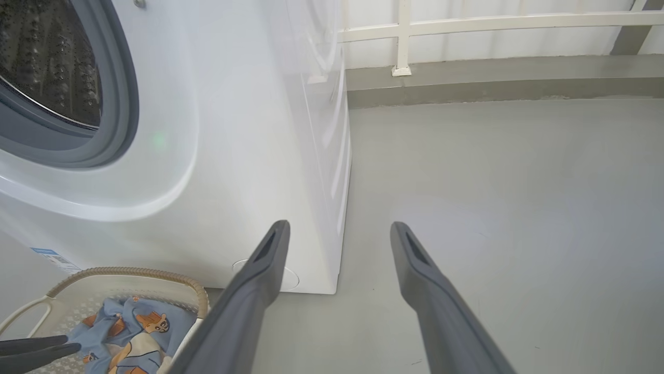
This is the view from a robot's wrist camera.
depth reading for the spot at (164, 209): 303 millimetres
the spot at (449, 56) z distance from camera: 981 millimetres
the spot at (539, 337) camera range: 353 millimetres
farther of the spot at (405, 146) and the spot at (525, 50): the spot at (525, 50)
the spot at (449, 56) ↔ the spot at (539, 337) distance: 970 millimetres
